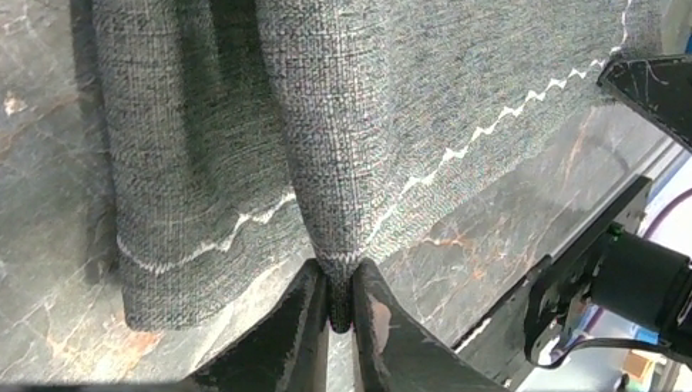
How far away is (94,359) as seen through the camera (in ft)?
0.53

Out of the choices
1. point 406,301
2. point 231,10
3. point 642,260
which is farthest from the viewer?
point 642,260

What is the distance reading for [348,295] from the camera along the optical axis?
0.13 meters

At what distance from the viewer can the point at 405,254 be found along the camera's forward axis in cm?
26.5

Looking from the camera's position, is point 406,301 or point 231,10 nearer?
point 231,10

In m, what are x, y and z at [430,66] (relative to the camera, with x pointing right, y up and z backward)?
(0.025, 0.038, -0.182)

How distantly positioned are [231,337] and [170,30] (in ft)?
0.35

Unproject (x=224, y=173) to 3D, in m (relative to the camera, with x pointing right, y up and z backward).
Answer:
(-0.031, 0.006, -0.157)

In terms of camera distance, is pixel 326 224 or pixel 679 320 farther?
pixel 679 320

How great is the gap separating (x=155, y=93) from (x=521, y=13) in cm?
14.3

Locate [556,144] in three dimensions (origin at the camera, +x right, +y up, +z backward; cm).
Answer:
(12.1, 3.0, -35.4)

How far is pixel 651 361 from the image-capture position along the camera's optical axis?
0.85 metres

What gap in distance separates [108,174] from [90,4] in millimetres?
39

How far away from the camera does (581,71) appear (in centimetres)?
27.0

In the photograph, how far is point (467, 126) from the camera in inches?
7.89

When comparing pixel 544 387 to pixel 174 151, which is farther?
pixel 544 387

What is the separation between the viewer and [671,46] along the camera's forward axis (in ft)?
1.52

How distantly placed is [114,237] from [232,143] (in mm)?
37

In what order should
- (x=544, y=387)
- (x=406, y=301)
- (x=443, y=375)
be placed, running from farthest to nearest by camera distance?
(x=544, y=387) > (x=406, y=301) > (x=443, y=375)

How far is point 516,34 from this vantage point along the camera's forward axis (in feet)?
0.72

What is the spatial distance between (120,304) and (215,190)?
0.04 metres

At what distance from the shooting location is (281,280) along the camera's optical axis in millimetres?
207
